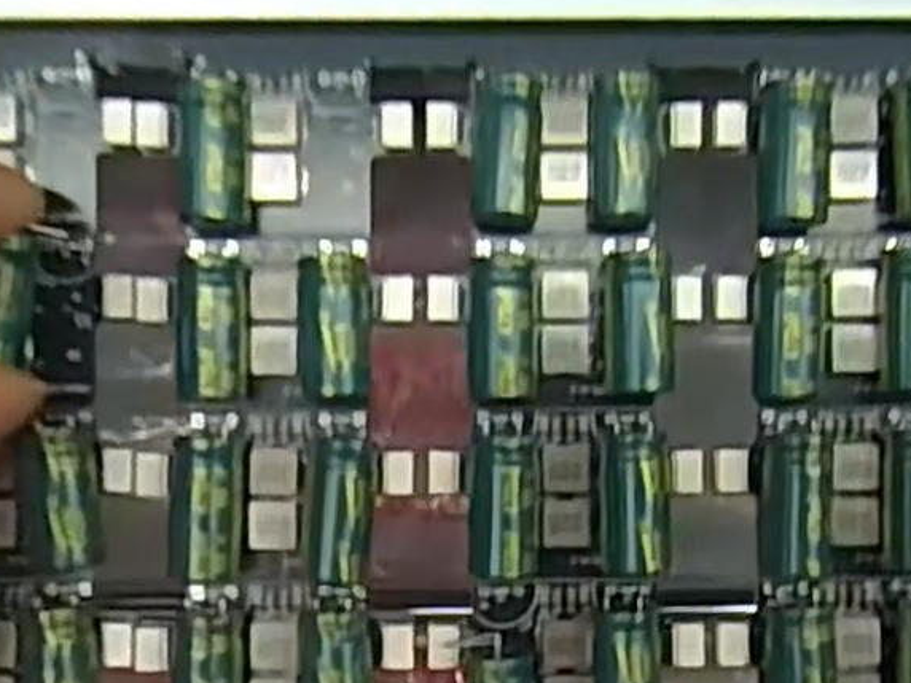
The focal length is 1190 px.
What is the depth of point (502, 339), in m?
0.169
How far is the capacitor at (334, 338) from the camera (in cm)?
17.2
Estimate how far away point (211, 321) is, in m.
0.167
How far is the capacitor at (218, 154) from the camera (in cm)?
17.1
